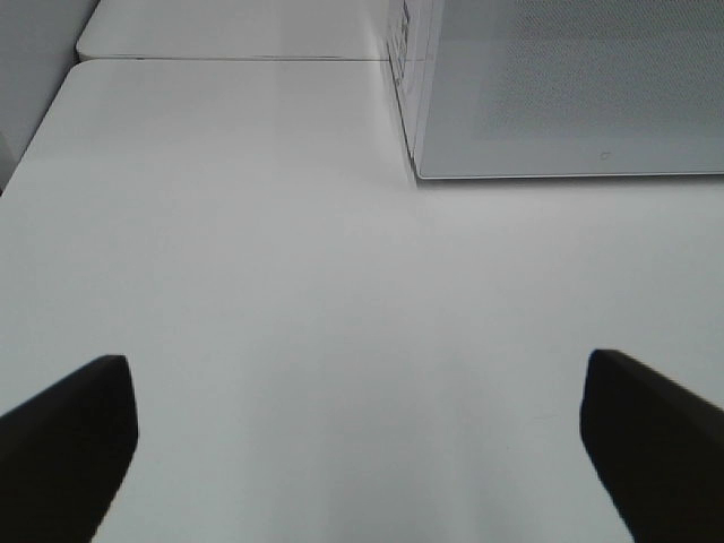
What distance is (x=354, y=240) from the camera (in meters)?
0.49

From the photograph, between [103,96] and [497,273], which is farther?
[103,96]

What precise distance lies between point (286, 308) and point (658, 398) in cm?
35.7

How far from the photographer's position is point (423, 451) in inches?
14.22

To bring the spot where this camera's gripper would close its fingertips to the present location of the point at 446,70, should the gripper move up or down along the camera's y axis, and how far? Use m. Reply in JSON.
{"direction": "up", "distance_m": 0.170}

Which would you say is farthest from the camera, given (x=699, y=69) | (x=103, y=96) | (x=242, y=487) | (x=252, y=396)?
(x=103, y=96)

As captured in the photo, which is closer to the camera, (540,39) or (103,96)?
(540,39)

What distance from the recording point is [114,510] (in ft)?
1.09

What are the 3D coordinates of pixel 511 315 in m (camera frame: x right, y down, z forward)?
(0.118, 0.053, 0.435)

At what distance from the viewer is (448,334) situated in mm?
422

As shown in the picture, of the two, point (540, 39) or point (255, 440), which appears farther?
point (540, 39)

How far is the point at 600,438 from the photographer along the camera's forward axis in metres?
0.12

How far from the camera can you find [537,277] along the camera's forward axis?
459 millimetres

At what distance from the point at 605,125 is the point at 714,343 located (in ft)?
0.65

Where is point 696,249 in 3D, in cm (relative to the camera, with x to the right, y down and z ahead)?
(28.7, 0.2, 48.1)

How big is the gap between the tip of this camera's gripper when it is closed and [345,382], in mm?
280

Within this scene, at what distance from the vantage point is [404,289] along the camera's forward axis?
451mm

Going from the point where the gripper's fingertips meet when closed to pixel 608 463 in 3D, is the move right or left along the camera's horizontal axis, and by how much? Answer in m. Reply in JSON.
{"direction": "right", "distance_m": 0.049}

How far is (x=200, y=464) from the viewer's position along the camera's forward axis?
1.157 ft

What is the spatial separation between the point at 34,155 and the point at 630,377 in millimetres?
593

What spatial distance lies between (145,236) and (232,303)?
11.0 centimetres

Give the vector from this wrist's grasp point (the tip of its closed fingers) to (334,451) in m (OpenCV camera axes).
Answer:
(-0.016, 0.100, 0.239)

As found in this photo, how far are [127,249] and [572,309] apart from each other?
36.7 centimetres

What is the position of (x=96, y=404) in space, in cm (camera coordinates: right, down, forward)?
(-4.8, 2.9, 10.3)

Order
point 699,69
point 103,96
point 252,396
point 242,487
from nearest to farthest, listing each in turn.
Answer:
1. point 242,487
2. point 252,396
3. point 699,69
4. point 103,96

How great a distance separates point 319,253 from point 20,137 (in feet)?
1.07

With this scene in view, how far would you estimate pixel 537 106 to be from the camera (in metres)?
0.47
